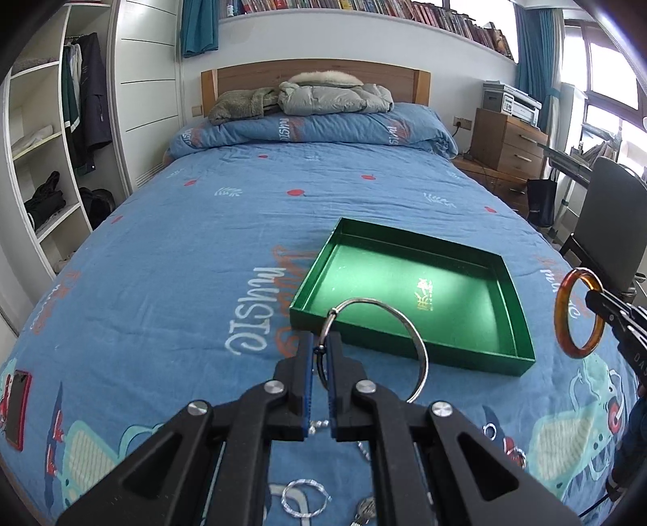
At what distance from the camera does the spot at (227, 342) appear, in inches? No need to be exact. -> About 10 in.
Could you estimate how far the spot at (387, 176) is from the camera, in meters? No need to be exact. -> About 0.73 m.
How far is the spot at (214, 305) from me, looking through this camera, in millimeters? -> About 303 mm.
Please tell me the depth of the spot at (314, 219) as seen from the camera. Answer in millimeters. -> About 474 mm.
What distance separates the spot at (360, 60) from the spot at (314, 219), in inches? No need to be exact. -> About 58 in.
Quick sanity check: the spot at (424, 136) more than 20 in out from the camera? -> Yes.
